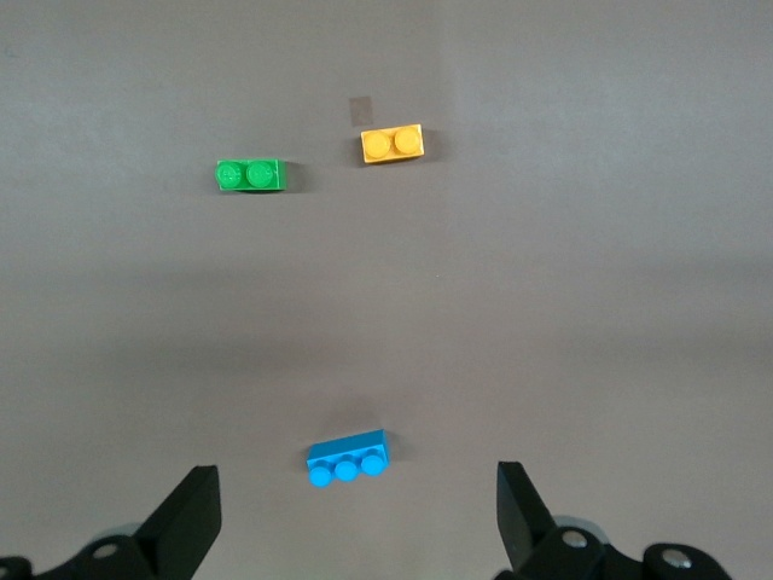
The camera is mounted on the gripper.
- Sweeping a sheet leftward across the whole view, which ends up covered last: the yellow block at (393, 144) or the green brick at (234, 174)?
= the green brick
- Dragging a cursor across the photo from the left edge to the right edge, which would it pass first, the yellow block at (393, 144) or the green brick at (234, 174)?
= the green brick
